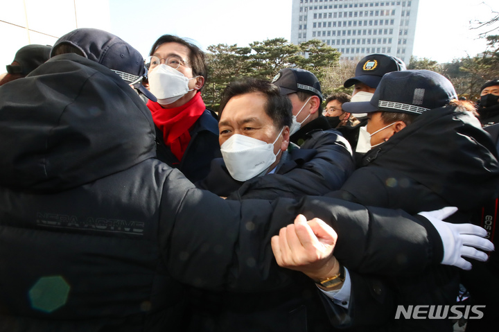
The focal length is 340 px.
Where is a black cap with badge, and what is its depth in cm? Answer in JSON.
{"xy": [407, 93], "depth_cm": 78.5}
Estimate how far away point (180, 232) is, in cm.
52.9
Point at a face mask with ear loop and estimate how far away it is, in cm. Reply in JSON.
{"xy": [247, 156], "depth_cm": 83.6}
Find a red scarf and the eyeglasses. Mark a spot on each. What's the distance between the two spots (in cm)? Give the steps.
Red scarf: pixel (177, 123), depth ≈ 111.3 cm
Eyeglasses: pixel (165, 61), depth ≈ 113.9 cm
Gap across the image ≈ 21.2 cm
Depth gap = 113.9 - 111.3 = 2.6 cm
Total distance = √(gap across the image² + depth gap²) = √(21.2² + 2.6²) = 21.4 cm
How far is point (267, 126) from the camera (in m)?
0.867
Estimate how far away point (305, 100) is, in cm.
125.1
